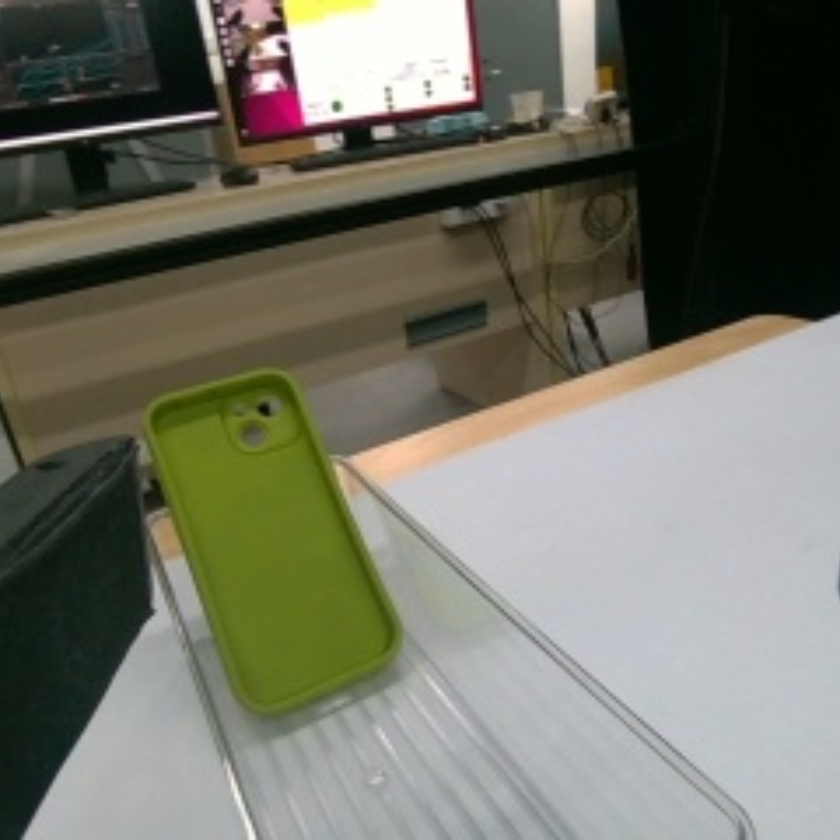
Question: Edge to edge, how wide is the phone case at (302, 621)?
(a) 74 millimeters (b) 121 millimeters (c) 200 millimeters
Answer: (a)

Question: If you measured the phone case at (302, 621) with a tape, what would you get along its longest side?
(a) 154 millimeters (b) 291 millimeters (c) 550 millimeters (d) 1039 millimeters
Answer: (a)

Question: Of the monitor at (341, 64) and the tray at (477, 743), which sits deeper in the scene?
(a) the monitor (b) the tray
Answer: (a)

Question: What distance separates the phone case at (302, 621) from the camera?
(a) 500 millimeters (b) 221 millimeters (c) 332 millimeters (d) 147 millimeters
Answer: (c)

